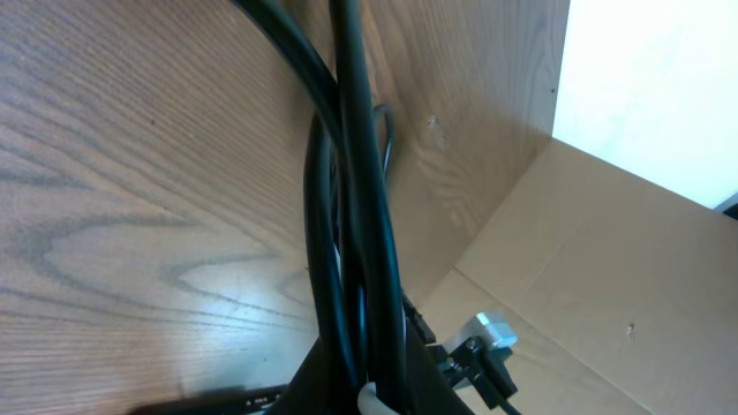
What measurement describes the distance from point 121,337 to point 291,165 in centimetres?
18.9

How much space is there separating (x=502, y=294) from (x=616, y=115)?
44.0 cm

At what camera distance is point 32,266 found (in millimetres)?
214

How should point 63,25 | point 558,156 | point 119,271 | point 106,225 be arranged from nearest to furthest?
point 63,25 → point 106,225 → point 119,271 → point 558,156

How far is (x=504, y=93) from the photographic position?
56.7 centimetres

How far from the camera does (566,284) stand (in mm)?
821

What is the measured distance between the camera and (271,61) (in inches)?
9.93

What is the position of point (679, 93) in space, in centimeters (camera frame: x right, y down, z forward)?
(47.7, -17.6, 57.3)

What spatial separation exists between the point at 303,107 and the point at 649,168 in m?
0.807

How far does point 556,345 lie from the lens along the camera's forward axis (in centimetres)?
79.2

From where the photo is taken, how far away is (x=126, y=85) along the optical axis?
19.7 centimetres

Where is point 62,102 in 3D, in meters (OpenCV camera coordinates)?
(-0.151, -0.052, 0.182)

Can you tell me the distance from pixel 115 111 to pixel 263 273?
216 mm

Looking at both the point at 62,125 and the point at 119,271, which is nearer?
the point at 62,125

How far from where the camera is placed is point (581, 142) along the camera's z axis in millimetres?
866

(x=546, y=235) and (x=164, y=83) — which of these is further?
(x=546, y=235)

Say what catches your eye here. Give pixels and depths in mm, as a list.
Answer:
- small metal-tipped fitting (490,338): 248 mm
- cardboard wall (600,265): 807 mm

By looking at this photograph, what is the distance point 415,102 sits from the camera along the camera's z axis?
40.4 cm
